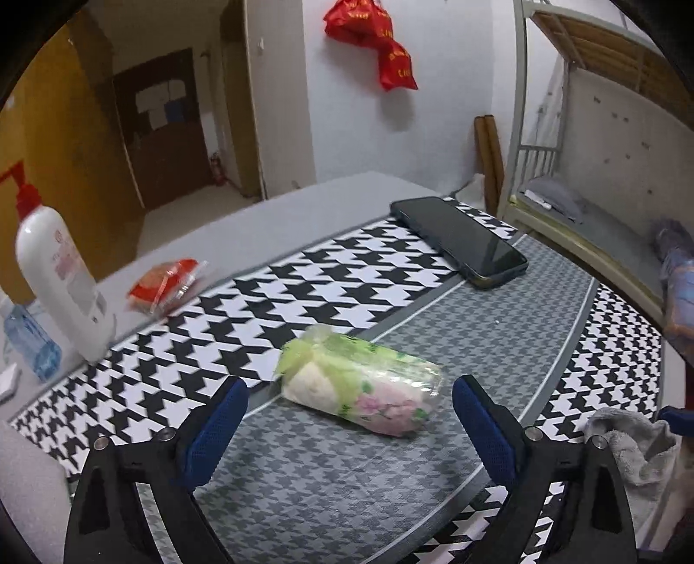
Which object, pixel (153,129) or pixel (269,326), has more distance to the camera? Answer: pixel (153,129)
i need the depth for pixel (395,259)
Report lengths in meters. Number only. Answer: 0.238
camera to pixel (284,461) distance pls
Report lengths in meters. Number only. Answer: 0.117
